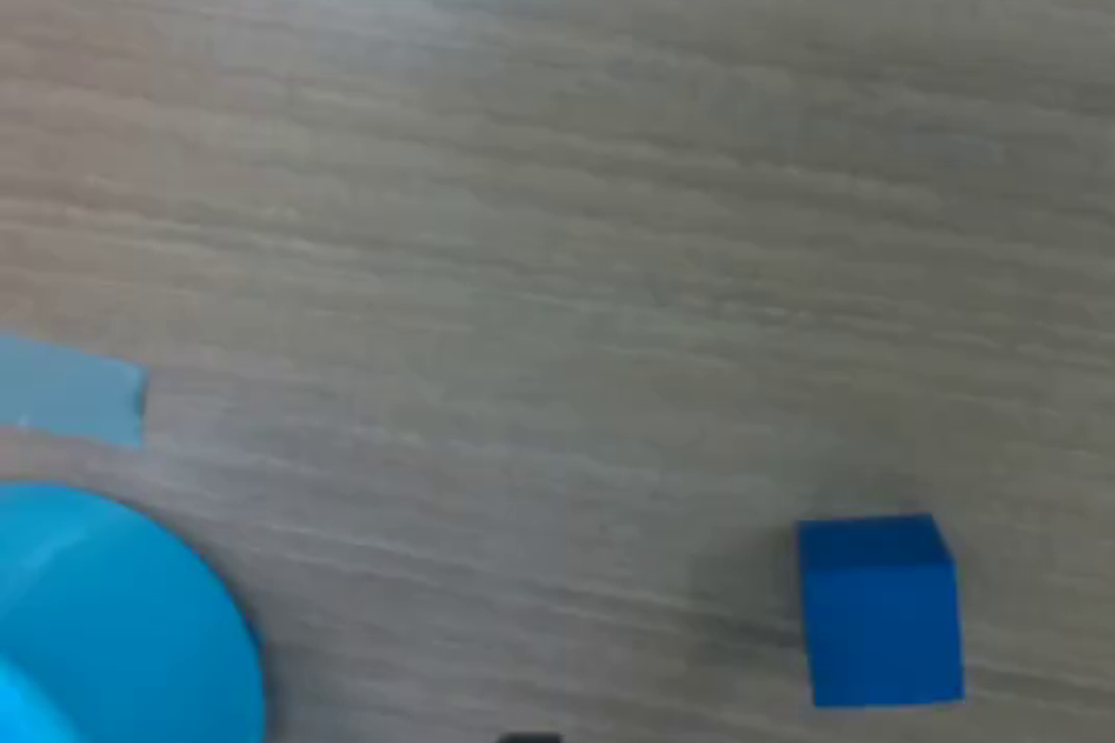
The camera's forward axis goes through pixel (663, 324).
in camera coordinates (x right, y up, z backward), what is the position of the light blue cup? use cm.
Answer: (-8.0, -5.4, -19.4)
